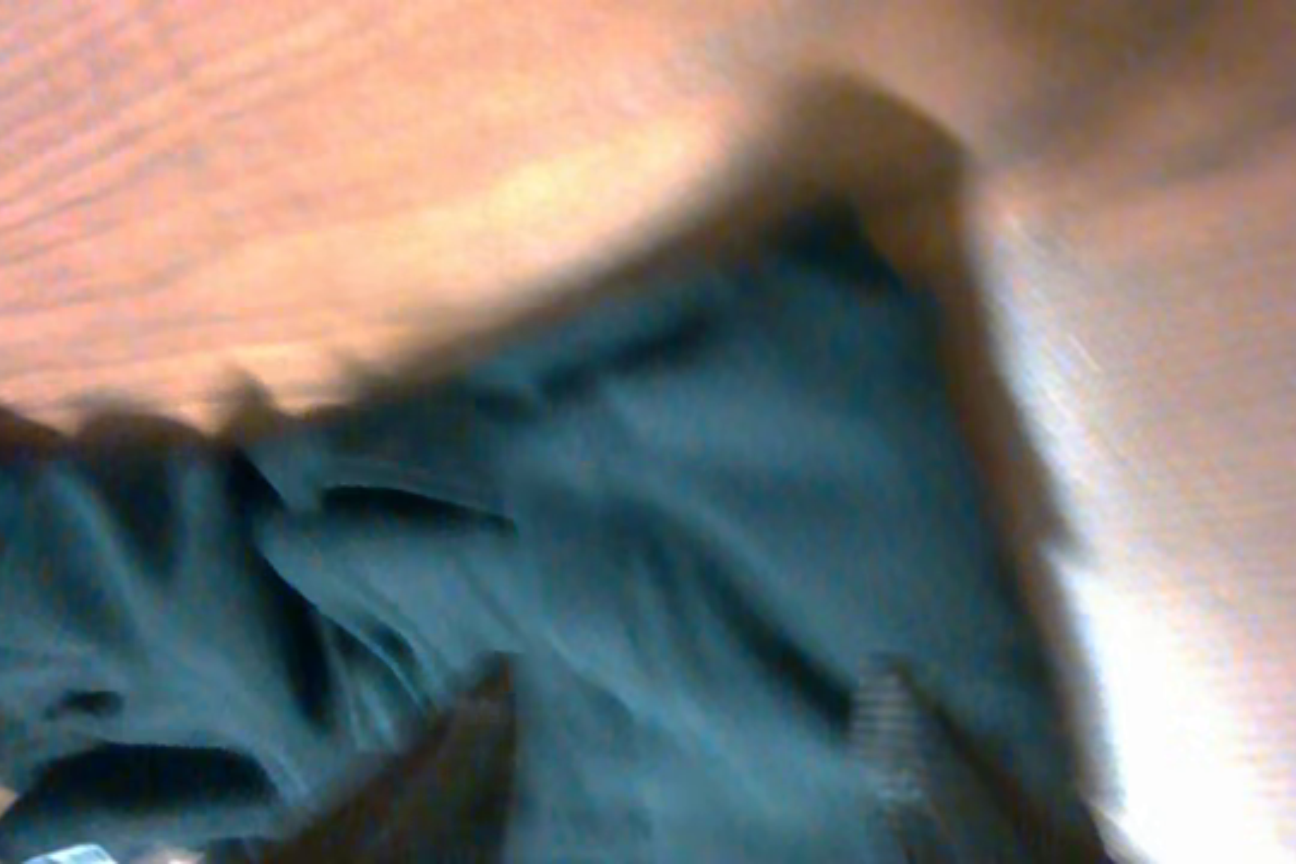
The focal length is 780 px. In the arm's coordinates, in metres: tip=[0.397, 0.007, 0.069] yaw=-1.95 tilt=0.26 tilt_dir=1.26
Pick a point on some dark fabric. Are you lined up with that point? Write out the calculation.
Dark fabric: at (661, 507)
Going straight down, the gripper lands at: (783, 477)
Error right in the picture ~ -0.025 m
Error up in the picture ~ -0.011 m
Picture right, in the arm's axes = (cos(yaw), sin(yaw)) = (cos(-1.95), sin(-1.95)) = (-0.370, -0.929)
Picture up, in the arm's axes = (-sin(yaw), cos(yaw)) = (0.929, -0.370)
Move = error right * picture right + error up * picture up = -0.025 * (-0.370, -0.929) + (-0.011) * (0.929, -0.370) = (-0.001, 0.027) m
New position = tip + move = (0.397, 0.007) + (-0.001, 0.027) = (0.396, 0.034) m
Length of the move = sqrt((-0.001)**2 + 0.027**2) = 0.027 m
Lined up (within 0.02 m)? 0.027 >= 0.02, so no
